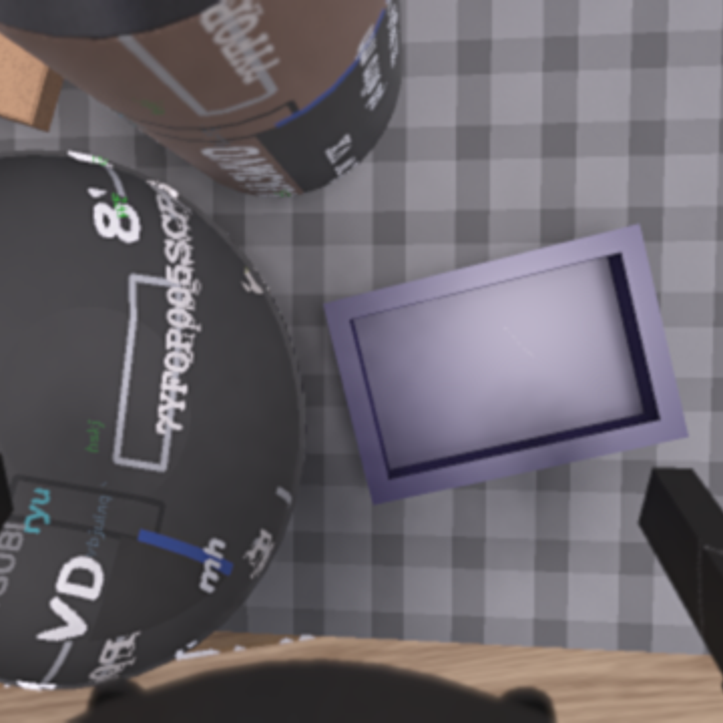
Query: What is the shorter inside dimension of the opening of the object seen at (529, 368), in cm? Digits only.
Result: 4.1
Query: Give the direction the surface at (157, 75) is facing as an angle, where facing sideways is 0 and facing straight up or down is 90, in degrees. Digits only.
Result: 0
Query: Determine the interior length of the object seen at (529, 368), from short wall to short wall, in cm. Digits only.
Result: 6.6
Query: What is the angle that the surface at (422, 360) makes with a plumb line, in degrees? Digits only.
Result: 90
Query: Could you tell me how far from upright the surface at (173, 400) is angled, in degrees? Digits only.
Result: 90
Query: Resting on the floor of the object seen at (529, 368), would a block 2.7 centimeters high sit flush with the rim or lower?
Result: No
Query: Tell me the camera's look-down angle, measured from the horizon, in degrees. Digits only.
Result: 85
